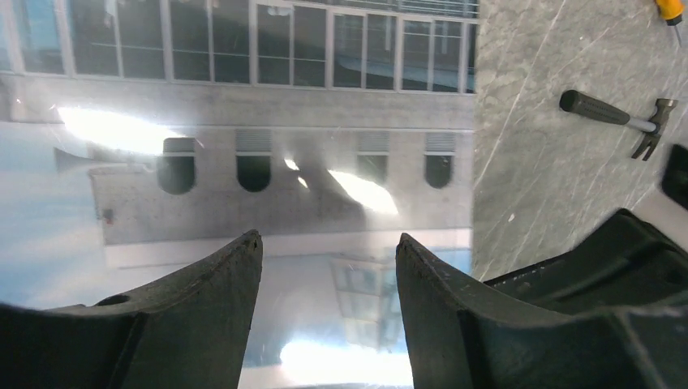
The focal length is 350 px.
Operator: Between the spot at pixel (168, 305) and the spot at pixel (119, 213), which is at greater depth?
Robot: the spot at pixel (119, 213)
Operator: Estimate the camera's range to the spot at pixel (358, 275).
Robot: 190 millimeters
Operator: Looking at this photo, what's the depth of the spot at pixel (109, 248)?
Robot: 163 millimeters
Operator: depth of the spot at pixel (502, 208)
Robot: 349 millimeters
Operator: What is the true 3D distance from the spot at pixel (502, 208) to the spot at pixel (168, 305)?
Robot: 340 millimeters
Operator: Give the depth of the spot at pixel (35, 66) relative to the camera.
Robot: 139 millimeters
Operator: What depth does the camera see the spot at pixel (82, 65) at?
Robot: 145 millimeters
